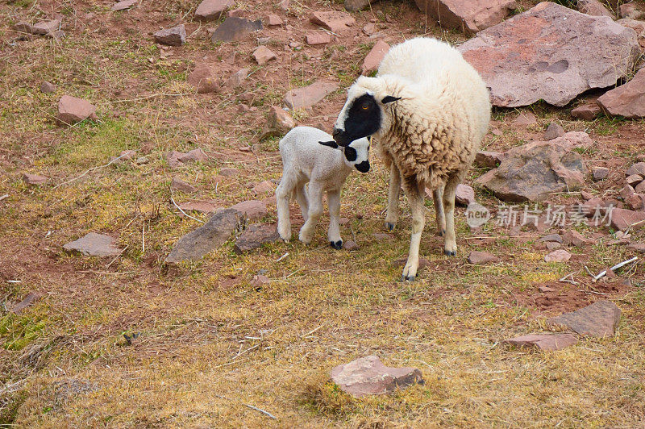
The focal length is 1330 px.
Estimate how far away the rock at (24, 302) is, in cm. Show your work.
Edges: (13, 312), (37, 293)
Physical size ≈ 29.0 cm
Size in pixels = √((37 − 13)² + (312 − 293)²) = 31 px
Depth = focal length × physical size ÷ size in pixels = 1330 × 29.0 ÷ 31 = 1244.2 cm
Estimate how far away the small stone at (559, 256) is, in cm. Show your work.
Edges: (544, 256), (571, 255)
Physical size ≈ 23.9 cm
Size in pixels = √((571 − 544)² + (256 − 255)²) = 27 px
Depth = focal length × physical size ÷ size in pixels = 1330 × 23.9 ÷ 27 = 1177.3 cm
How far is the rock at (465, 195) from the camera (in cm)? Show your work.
Edges: (464, 183), (464, 206)
Physical size ≈ 25.1 cm
Size in pixels = 206 − 183 = 23 px
Depth = focal length × physical size ÷ size in pixels = 1330 × 25.1 ÷ 23 = 1451.4 cm
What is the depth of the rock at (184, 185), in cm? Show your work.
Edges: (171, 183), (195, 189)
Physical size ≈ 30.7 cm
Size in pixels = √((195 − 171)² + (189 − 183)²) = 25 px
Depth = focal length × physical size ÷ size in pixels = 1330 × 30.7 ÷ 25 = 1633.2 cm
